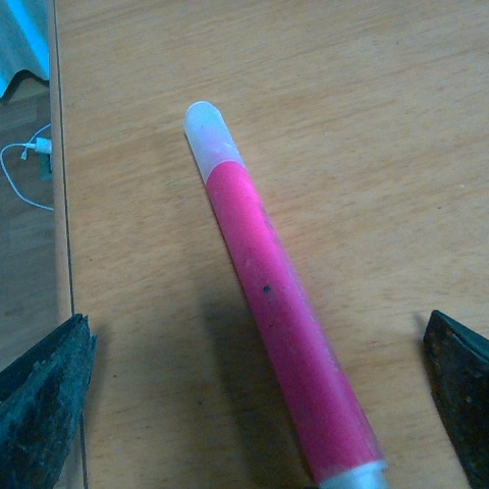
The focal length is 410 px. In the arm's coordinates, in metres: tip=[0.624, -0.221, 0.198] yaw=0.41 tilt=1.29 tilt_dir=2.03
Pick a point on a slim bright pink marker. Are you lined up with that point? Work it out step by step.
Slim bright pink marker: pixel (280, 307)
Spot straight below the gripper: (256, 331)
Offset right in the image ≈ 0.007 m
Offset up in the image ≈ 0.004 m
Image right, in the arm's axes = (cos(yaw), sin(yaw)) = (cos(0.41), sin(0.41)) = (0.917, 0.399)
Image up, in the arm's axes = (-sin(yaw), cos(yaw)) = (-0.399, 0.917)
Move = offset right × image right + offset up × image up = 0.007 × (0.917, 0.399) + 0.004 × (-0.399, 0.917) = (0.005, 0.006) m
Target = tip + move = (0.624, -0.221) + (0.005, 0.006) = (0.629, -0.215) m
Distance to move = √(0.005² + 0.006²) = 0.008 m
Lined up (within 0.02 m)? 0.008 < 0.02, so yes
